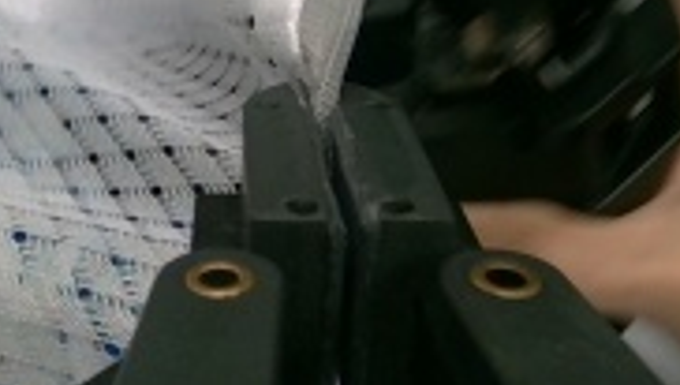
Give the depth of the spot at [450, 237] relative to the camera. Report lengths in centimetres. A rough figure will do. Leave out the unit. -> 8
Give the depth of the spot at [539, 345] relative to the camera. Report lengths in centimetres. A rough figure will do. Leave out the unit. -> 7
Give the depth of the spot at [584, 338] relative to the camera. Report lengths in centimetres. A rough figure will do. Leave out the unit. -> 7
